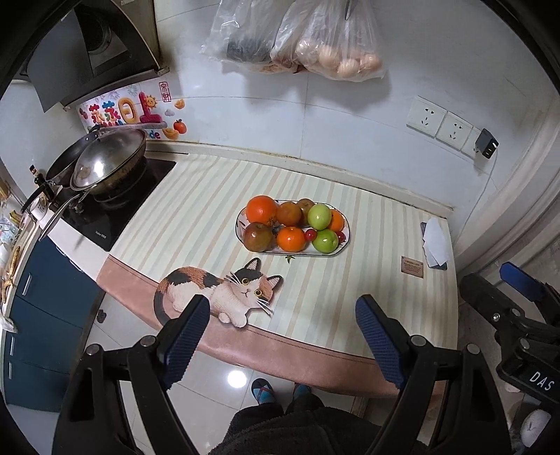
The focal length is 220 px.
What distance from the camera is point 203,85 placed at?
48.1cm

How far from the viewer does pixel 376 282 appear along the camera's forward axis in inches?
18.21

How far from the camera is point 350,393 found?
1.169 feet

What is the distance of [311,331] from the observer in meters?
0.401

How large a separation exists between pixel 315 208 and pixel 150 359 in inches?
16.67

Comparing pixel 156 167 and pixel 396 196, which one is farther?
pixel 156 167

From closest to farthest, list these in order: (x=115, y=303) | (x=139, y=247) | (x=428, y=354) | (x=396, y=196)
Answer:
(x=428, y=354)
(x=139, y=247)
(x=396, y=196)
(x=115, y=303)

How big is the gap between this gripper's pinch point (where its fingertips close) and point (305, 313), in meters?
0.320

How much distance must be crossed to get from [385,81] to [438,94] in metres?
0.135

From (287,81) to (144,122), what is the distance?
60.2 cm

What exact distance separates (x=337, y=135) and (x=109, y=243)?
2.384 ft

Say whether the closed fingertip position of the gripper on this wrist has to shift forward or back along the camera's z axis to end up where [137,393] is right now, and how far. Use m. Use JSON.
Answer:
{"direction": "back", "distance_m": 0.087}

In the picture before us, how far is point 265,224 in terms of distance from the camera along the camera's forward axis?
1.566 feet

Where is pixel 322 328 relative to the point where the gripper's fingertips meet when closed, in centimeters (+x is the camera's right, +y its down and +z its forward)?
(8.2, 15.1, 27.4)

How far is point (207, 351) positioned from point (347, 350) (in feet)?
0.946

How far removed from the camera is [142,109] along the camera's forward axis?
1.904 feet

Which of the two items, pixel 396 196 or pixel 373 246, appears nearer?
pixel 373 246

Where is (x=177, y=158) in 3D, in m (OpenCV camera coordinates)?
(-0.392, -0.298, 0.699)

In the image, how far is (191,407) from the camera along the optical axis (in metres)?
0.824

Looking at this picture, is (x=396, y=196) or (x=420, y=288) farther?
(x=396, y=196)

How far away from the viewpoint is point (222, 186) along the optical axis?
616 mm

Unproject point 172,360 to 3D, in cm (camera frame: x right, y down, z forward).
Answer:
(-4.4, 4.9, 6.7)

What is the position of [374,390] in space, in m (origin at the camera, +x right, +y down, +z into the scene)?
(0.189, 0.312, 0.327)

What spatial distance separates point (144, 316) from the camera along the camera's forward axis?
39.7 centimetres

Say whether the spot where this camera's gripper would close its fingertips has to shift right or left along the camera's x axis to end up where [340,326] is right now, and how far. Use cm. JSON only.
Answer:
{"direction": "right", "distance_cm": 12.1}

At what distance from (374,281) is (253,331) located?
0.294 m

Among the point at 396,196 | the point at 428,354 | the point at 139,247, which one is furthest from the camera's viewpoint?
the point at 396,196
